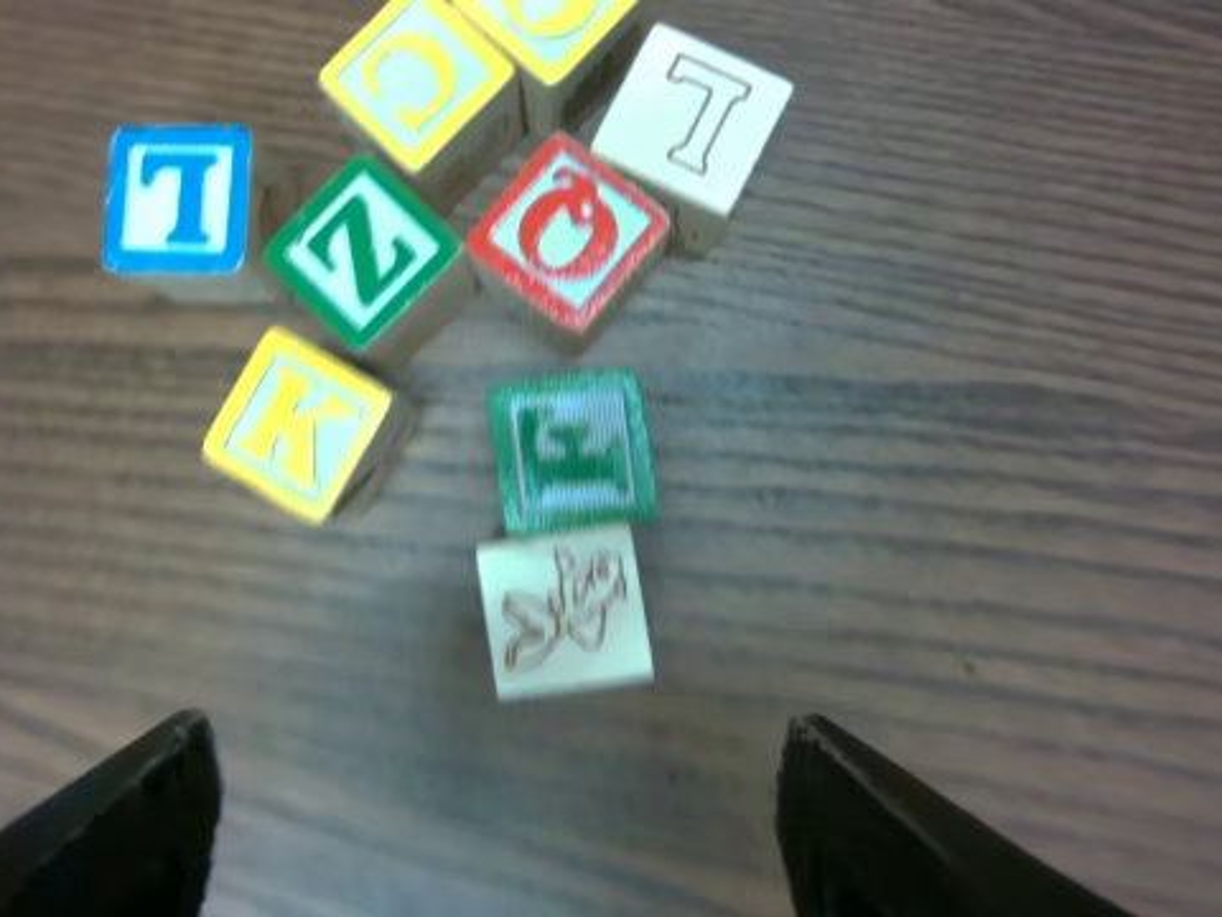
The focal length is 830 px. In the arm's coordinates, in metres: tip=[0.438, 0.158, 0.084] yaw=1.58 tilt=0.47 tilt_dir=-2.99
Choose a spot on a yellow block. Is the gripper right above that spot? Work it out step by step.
Yellow block: pixel (306, 406)
Going straight down, the gripper lands at: (518, 651)
Gap right in the picture ≈ -0.043 m
Gap up in the picture ≈ 0.046 m
Picture right, in the arm's axes = (cos(yaw), sin(yaw)) = (cos(1.58), sin(1.58)) = (-0.009, 1.000)
Picture up, in the arm's axes = (-sin(yaw), cos(yaw)) = (-1.000, -0.009)
Move = gap right × picture right + gap up × picture up = -0.043 × (-0.009, 1.000) + 0.046 × (-1.000, -0.009) = (-0.046, -0.043) m
New position = tip + move = (0.438, 0.158) + (-0.046, -0.043) = (0.392, 0.115) m
Length of the move = √((-0.046)² + (-0.043)²) = 0.063 m
Lined up (within 0.02 m)? 0.063 ≥ 0.02, so no
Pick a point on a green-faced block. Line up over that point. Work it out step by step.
Green-faced block: pixel (566, 419)
Going straight down, the gripper lands at: (518, 651)
Gap right in the picture ≈ 0.008 m
Gap up in the picture ≈ 0.044 m
Picture right, in the arm's axes = (cos(yaw), sin(yaw)) = (cos(1.58), sin(1.58)) = (-0.009, 1.000)
Picture up, in the arm's axes = (-sin(yaw), cos(yaw)) = (-1.000, -0.009)
Move = gap right × picture right + gap up × picture up = 0.008 × (-0.009, 1.000) + 0.044 × (-1.000, -0.009) = (-0.044, 0.008) m
New position = tip + move = (0.438, 0.158) + (-0.044, 0.008) = (0.394, 0.166) m
Length of the move = √((-0.044)² + 0.008²) = 0.045 m
Lined up before moving (within 0.02 m)? 0.045 ≥ 0.02, so no
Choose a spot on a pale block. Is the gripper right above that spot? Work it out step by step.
Pale block: pixel (561, 589)
Going straight down, the gripper lands at: (518, 651)
Gap right in the picture ≈ 0.008 m
Gap up in the picture ≈ 0.012 m
Picture right, in the arm's axes = (cos(yaw), sin(yaw)) = (cos(1.58), sin(1.58)) = (-0.009, 1.000)
Picture up, in the arm's axes = (-sin(yaw), cos(yaw)) = (-1.000, -0.009)
Move = gap right × picture right + gap up × picture up = 0.008 × (-0.009, 1.000) + 0.012 × (-1.000, -0.009) = (-0.012, 0.008) m
New position = tip + move = (0.438, 0.158) + (-0.012, 0.008) = (0.426, 0.166) m
Length of the move = √((-0.012)² + 0.008²) = 0.014 m
Lined up (within 0.02 m)? 0.014 < 0.02, so yes
